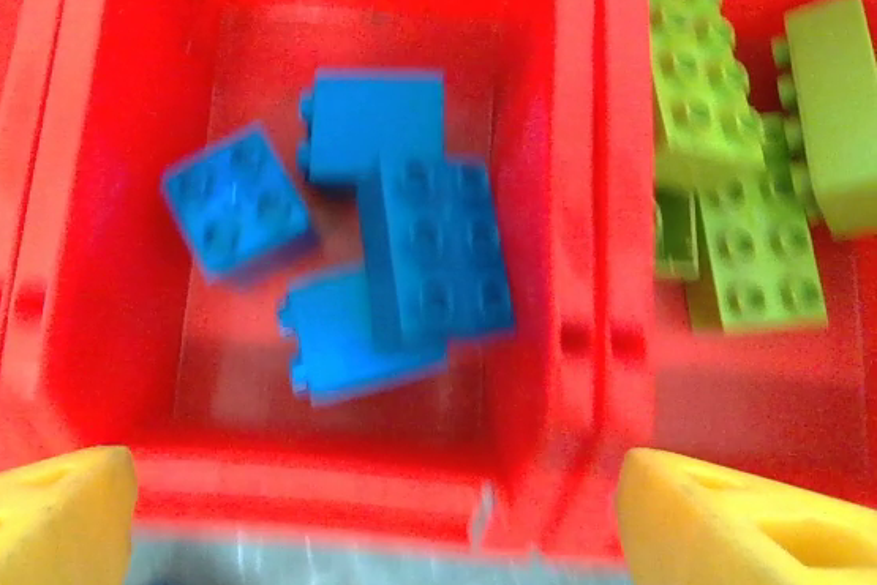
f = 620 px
> The blue brick @ (x=236, y=204) is not as close as the lime green brick @ (x=707, y=120) to which side edge of the photo, right or left?
right
> In this frame rotated by 180 degrees, is the lime green brick @ (x=707, y=120) to the left or right of the blue brick @ (x=236, y=204)?
left
